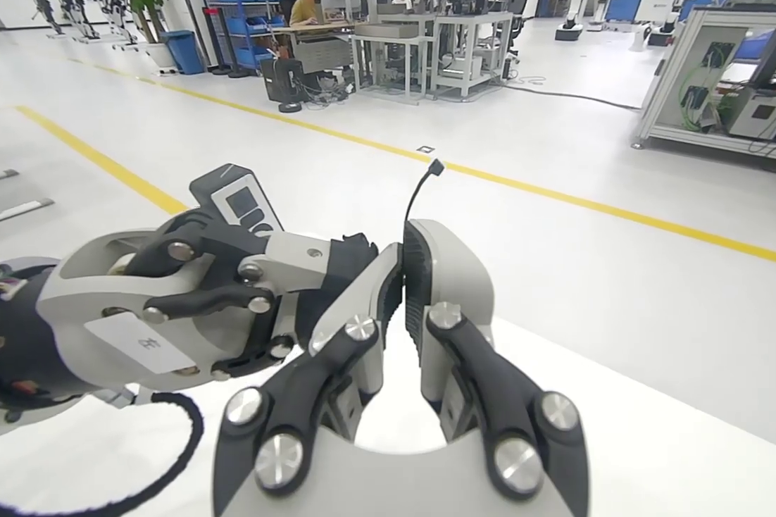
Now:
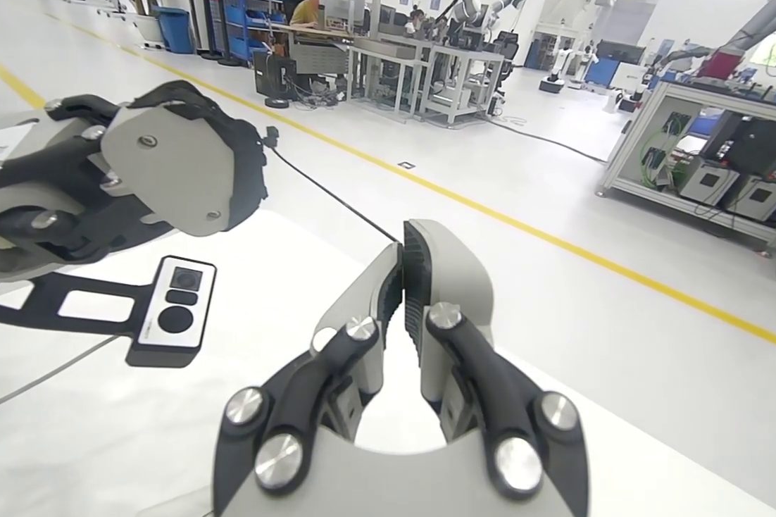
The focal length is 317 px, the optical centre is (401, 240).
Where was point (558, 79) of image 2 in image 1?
[575, 25]
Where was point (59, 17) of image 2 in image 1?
[81, 59]
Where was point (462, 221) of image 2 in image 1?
[490, 199]
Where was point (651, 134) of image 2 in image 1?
[689, 71]
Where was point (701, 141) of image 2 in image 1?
[750, 68]
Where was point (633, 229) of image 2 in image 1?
[678, 179]
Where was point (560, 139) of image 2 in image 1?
[585, 92]
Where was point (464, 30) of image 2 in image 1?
out of view
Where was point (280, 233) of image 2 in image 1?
hidden
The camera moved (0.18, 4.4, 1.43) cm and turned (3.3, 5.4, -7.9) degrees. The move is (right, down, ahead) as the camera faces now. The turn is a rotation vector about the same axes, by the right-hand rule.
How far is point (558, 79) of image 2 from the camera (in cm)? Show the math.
Same point in image 1: (575, 25)
Lens distortion: small
With the camera's turn undone = (575, 25) rotated by (-3.3, -5.4, 7.9) degrees = (557, 82)
Shift in y = 82 - 79 = 3 px, too small to triangulate
Estimated depth: about 703.5 cm
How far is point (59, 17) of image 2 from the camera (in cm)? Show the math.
Same point in image 1: (81, 59)
Lens distortion: small
With the camera's turn undone = (81, 59) rotated by (-3.3, -5.4, 7.9) degrees = (58, 19)
Shift in y = 19 - 17 = 2 px, too small to triangulate
Estimated depth: about 492.9 cm
